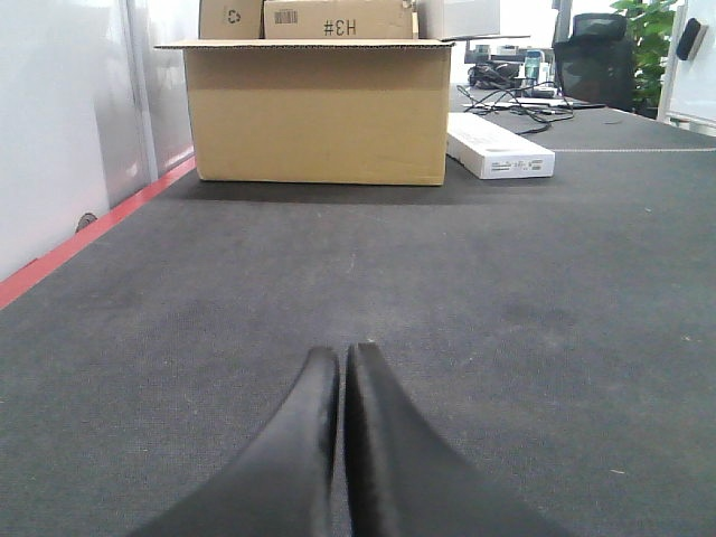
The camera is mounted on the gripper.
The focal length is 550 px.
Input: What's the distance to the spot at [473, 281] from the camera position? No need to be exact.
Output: Roughly 611 mm.
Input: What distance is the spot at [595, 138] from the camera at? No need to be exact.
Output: Roughly 1450 mm.
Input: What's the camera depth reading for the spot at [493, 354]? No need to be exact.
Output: Roughly 471 mm.
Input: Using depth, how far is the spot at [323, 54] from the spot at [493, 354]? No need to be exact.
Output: Roughly 629 mm.
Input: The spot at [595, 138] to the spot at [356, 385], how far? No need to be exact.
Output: Roughly 1523 mm.
